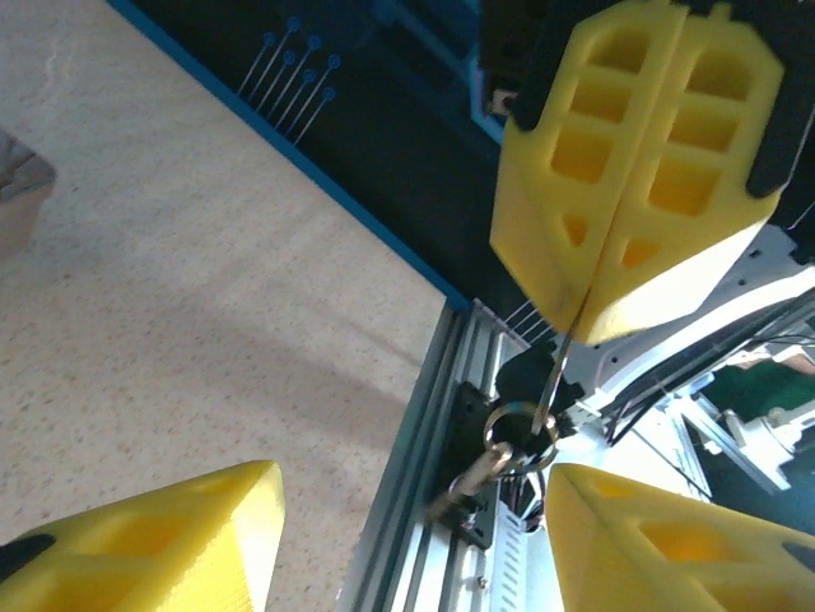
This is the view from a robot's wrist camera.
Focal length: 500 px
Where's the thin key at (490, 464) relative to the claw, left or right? right
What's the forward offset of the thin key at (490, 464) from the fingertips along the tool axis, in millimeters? 282 millimeters
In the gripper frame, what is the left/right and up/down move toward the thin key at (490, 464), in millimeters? right by 72 millimeters; down by 273 millimeters
